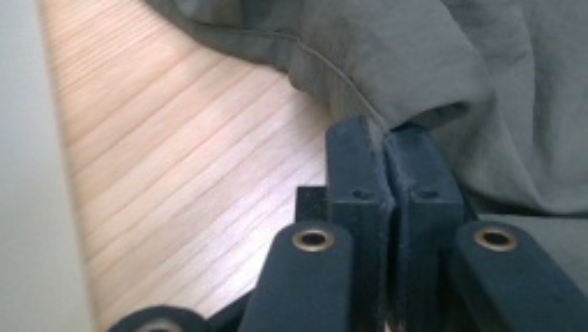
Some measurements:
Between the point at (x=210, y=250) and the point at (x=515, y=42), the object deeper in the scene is the point at (x=210, y=250).
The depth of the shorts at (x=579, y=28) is 13.6 centimetres.
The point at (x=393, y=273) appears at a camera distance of 8.5 centimetres.
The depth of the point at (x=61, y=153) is 16.4 centimetres.
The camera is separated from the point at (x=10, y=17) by 18.7 centimetres.
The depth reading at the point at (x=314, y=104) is 16.1 centimetres.
